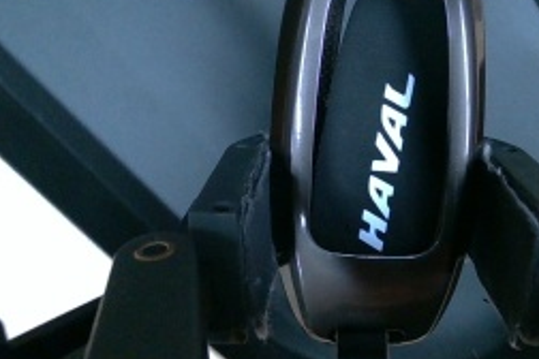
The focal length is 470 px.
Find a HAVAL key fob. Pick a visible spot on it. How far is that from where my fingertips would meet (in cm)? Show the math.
Where the fingertips would meet: pixel (369, 182), depth ≈ 11.2 cm
HAVAL key fob: pixel (375, 137), depth ≈ 8.1 cm
Ahead = object depth - fingertip depth = 8.1 - 11.2 = -3.1 cm
Right of the fingertips ≈ -0.1 cm
Down from the fingertips ≈ -1.0 cm
Total distance = sqrt(ahead^2 + right^2 + down^2) = sqrt((-3.1)^2 + (-0.1)^2 + (-1.0)^2) = 3.3 cm
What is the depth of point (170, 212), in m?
0.145
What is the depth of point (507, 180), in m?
0.078
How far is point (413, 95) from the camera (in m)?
0.080
